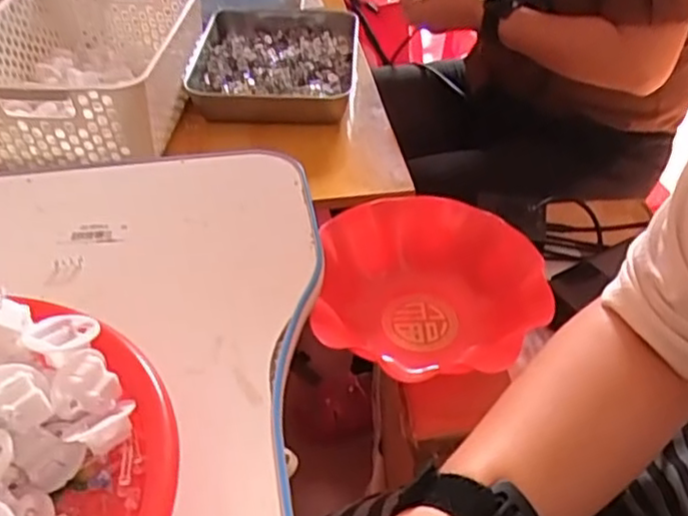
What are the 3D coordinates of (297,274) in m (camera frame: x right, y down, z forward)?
(-0.035, 0.013, 0.544)

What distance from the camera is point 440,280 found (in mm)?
694

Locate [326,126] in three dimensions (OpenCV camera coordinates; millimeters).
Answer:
(-20, -166, 885)

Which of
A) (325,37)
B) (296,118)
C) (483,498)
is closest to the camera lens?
(483,498)

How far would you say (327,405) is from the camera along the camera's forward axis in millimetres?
1116

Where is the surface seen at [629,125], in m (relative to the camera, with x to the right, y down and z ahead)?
(0.401, -0.186, 0.932)

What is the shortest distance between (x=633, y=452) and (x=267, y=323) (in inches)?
12.03

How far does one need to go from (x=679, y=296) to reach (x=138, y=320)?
1.190 feet

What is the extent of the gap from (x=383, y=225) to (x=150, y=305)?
277mm

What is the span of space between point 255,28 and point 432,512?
0.96m

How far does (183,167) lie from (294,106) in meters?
0.34

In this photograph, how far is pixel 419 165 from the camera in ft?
2.98

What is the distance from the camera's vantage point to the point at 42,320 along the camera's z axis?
0.36m

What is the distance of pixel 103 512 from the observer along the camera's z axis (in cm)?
30.7

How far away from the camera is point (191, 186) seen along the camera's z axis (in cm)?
51.1

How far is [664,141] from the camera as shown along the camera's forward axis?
97.8 centimetres

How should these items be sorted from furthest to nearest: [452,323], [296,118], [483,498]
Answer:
[296,118] → [452,323] → [483,498]

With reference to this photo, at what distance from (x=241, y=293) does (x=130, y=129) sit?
1.011ft

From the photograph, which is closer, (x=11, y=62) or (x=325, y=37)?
(x=11, y=62)

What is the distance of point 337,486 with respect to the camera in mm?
1078

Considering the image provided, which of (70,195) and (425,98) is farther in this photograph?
(425,98)

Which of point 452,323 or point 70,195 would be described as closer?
point 70,195

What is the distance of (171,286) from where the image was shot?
504 millimetres
